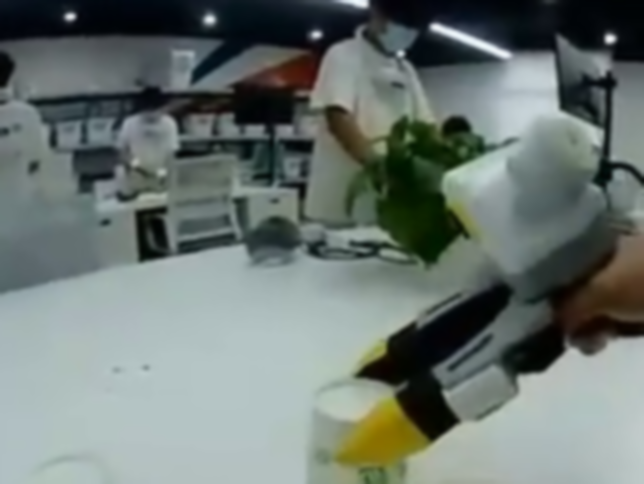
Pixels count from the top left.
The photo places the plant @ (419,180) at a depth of 77.1 centimeters.
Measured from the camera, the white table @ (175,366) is 54.6 centimeters away.
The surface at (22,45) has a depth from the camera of 421.5 centimeters.
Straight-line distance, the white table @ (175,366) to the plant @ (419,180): 46.3 centimeters.
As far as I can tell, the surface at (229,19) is 550.3 centimeters from the camera.
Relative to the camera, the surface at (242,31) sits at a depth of 580.6 centimeters.
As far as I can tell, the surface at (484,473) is 33.3 centimeters from the camera.
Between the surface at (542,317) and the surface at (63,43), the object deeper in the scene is the surface at (63,43).
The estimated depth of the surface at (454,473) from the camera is 33.5 centimeters.
